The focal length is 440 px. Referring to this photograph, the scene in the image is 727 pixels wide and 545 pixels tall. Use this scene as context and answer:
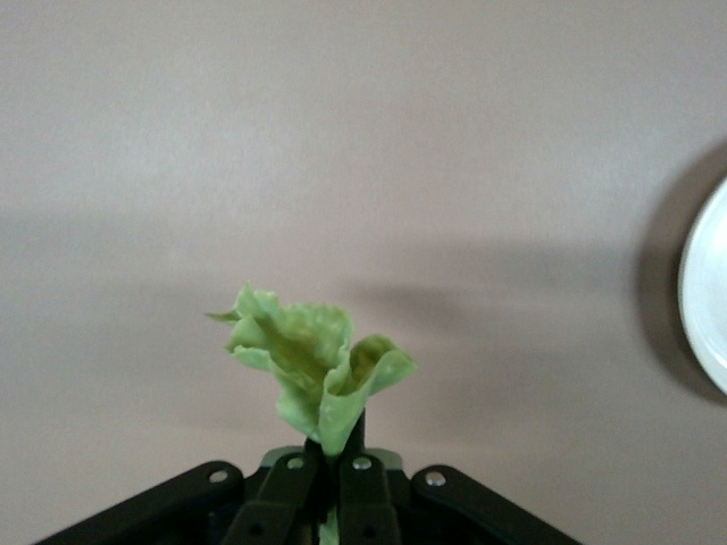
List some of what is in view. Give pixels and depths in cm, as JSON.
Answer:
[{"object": "wrinkly green lettuce", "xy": [312, 363], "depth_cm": 14.0}]

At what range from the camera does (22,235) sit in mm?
301

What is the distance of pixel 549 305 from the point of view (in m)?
0.301

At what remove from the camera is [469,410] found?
1.032 feet

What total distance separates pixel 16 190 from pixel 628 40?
41.2 cm

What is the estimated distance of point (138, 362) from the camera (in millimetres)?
314

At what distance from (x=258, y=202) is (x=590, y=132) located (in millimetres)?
222

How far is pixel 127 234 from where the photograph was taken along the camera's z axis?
0.982 ft

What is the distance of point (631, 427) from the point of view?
314 mm

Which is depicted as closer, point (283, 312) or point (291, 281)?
point (283, 312)

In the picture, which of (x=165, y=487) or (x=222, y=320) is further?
(x=222, y=320)

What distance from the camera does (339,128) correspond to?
285 millimetres

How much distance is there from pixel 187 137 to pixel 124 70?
0.189 ft

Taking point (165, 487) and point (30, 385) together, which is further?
point (30, 385)

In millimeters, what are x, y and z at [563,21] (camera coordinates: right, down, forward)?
(123, -160, 273)

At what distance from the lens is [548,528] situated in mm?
94

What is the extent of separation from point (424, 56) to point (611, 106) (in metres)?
0.125

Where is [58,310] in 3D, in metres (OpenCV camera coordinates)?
(-0.218, 0.024, 0.309)
